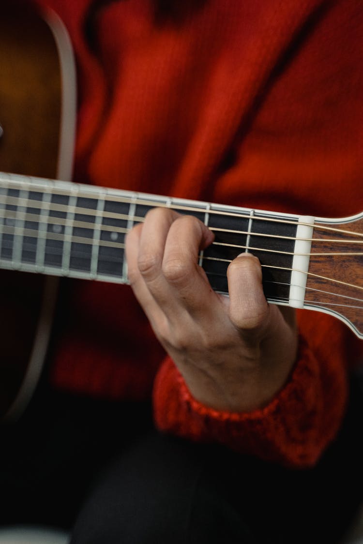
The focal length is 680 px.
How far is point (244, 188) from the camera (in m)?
0.416
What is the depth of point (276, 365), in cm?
37.5
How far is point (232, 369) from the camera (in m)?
0.369
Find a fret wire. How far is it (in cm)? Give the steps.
Pixel: (129, 228)
Edge pixels: (123, 277), (135, 195)
Span in pixels = √((135 - 123)² + (277 - 195)²) = 83 px
Real span ≈ 4.6 cm
Distance = focal length · real span / span in pixels = 680 · 4.6 / 83 = 37.7 cm
